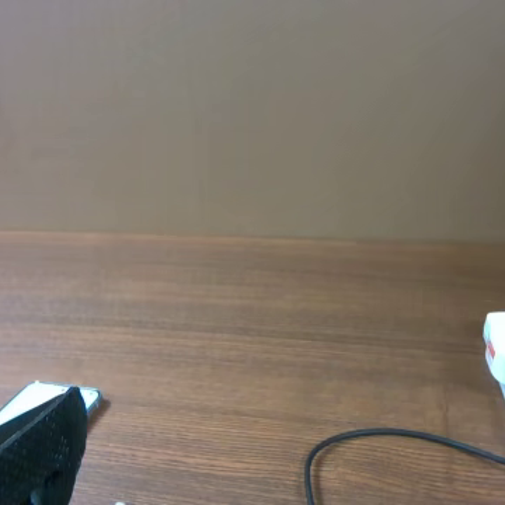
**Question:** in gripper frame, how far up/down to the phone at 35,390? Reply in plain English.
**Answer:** The up/down offset of the phone at 35,390 from the tool axis, in the tool frame, is 0.182 meters down.

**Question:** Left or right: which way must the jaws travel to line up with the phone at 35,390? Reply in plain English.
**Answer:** To line up with the phone at 35,390, the gripper must shift left.

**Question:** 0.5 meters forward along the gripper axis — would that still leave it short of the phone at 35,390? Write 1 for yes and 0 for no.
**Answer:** 0

